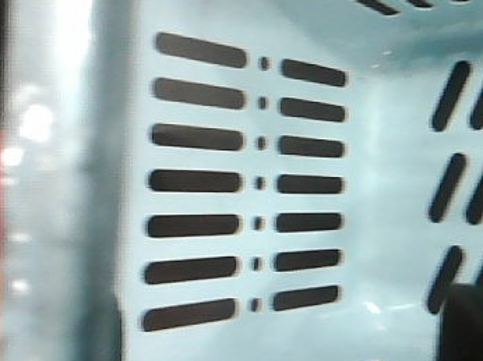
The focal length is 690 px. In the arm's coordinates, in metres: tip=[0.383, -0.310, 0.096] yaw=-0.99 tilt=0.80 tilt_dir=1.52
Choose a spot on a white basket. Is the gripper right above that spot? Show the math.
White basket: pixel (465, 68)
Going straight down, the gripper lands at: (284, 331)
Gap right in the picture ≈ -0.045 m, ignoring height (the point only appears right of the landing spot because of the viewpoint)
Gap up in the picture ≈ 0.080 m
Picture right, in the arm's axes = (cos(yaw), sin(yaw)) = (cos(-0.99), sin(-0.99)) = (0.549, -0.836)
Picture up, in the arm's axes = (-sin(yaw), cos(yaw)) = (0.836, 0.549)
Move = gap right × picture right + gap up × picture up = -0.045 × (0.549, -0.836) + 0.080 × (0.836, 0.549) = (0.042, 0.082) m
Target = tip + move = (0.383, -0.310) + (0.042, 0.082) = (0.425, -0.228) m
Distance to move = √(0.042² + 0.082²) = 0.092 m
Lined up (within 0.02 m)? 0.092 ≥ 0.02, so no
